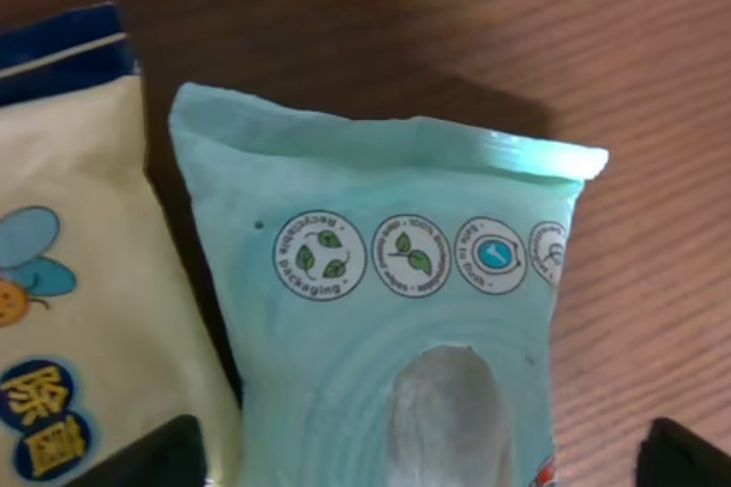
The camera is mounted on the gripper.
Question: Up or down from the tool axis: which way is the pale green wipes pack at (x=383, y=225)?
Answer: up

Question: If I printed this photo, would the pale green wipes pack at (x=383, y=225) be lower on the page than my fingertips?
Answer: no

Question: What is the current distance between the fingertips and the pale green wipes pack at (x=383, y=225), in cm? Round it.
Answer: 4

